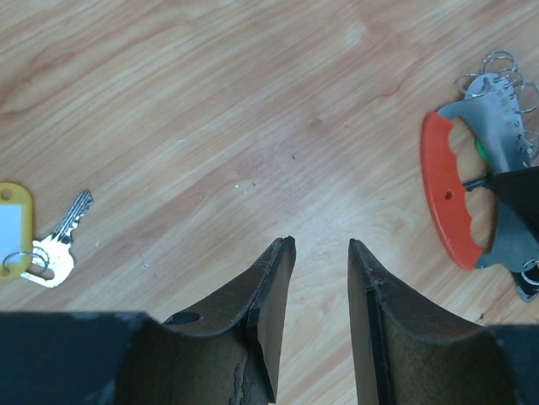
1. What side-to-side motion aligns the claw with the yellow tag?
left 6.3 in
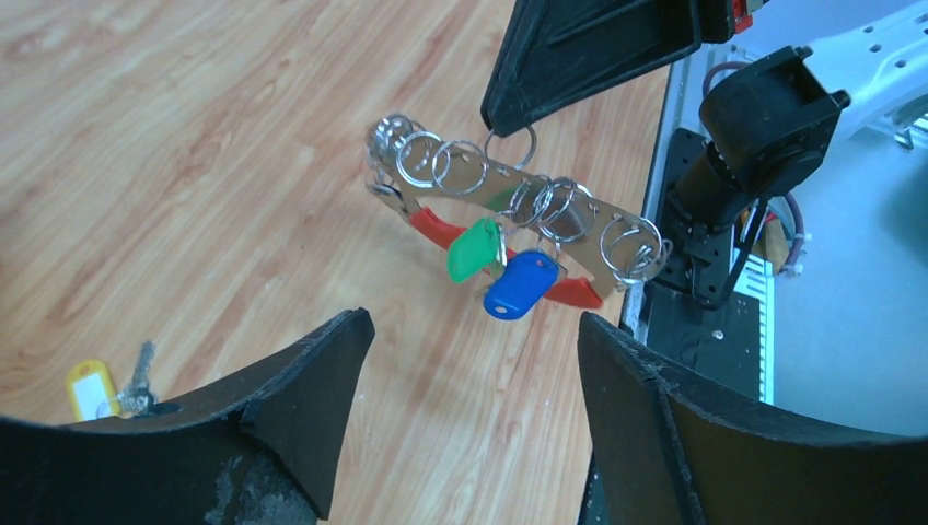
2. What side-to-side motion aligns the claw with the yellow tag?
left 9.1 in
